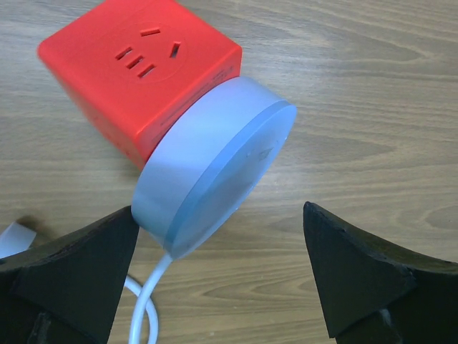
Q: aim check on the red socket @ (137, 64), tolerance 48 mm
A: no
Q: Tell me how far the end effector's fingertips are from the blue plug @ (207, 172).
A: 5 cm
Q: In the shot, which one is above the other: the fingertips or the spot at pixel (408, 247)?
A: the fingertips
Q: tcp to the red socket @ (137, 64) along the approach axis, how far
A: 2 cm
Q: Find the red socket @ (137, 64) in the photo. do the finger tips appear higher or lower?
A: lower
